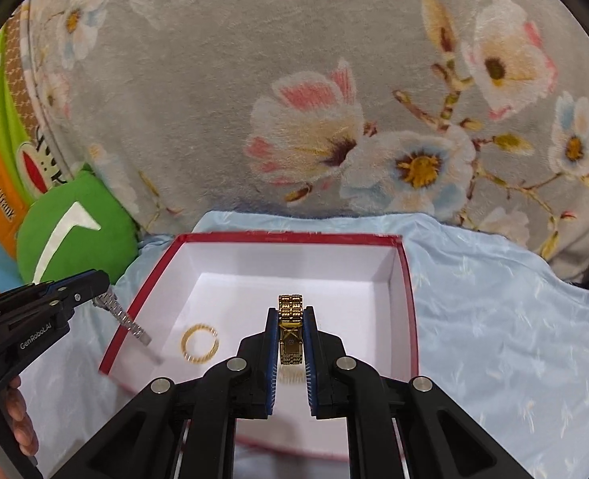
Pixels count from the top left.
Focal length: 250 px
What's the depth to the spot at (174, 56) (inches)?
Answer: 10 in
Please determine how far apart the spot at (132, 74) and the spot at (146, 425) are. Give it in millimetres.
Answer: 432 mm
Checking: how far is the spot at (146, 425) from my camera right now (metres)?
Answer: 0.05 m
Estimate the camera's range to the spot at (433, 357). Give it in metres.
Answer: 0.26 m
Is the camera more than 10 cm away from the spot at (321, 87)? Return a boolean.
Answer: True
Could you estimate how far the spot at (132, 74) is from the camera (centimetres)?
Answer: 26 cm
